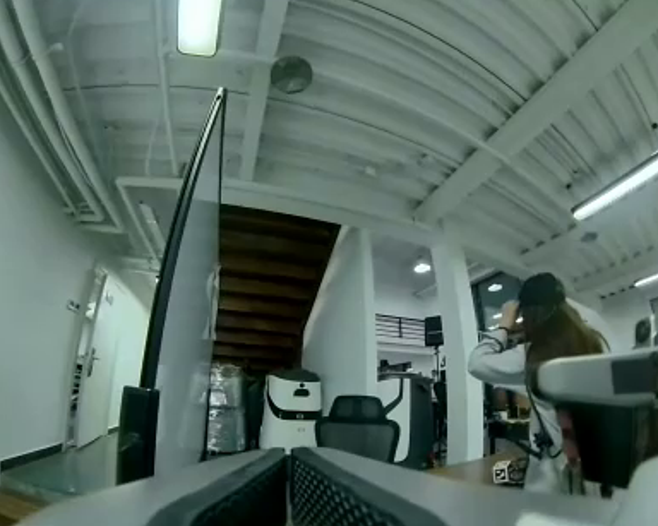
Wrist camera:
### Estimate the distance between the camera and pixel (454, 112). Report lengths in metres.
1.71 metres from the camera.

### Find which of pixel (143, 427) and pixel (232, 389) lies farther from the camera.
Pixel (232, 389), it's more distant.

### Could you estimate how far pixel (357, 271) is from the camera? Report lengths in metres.
2.42 metres or so.

### Which is the closer of the two, pixel (268, 280) or pixel (281, 420)?
Pixel (281, 420) is nearer.

### Guess how far pixel (131, 413) is from the lens. Report lengths in metres.
Approximately 0.18 metres.

### If you measured straight from pixel (268, 280) to pixel (143, 427) with a ruler, what would you get? Report lengths in metres.
Best guess: 2.90 metres.

